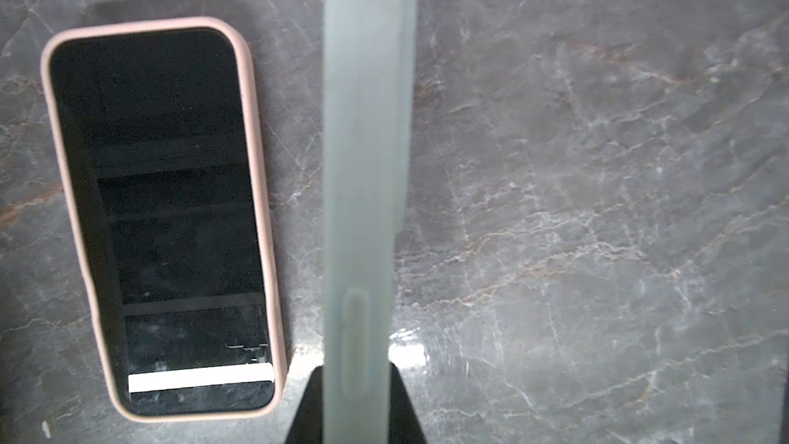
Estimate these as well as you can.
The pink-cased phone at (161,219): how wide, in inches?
3.1 in
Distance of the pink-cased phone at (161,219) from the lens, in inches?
5.6 in
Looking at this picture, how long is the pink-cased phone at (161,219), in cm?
15.1 cm
